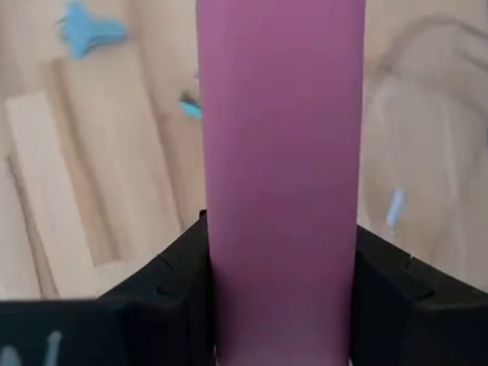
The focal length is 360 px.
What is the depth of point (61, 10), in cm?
33.1
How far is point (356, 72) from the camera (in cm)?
6.6
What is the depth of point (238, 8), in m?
0.062
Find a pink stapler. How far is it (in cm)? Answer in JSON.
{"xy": [281, 142], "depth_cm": 6.7}
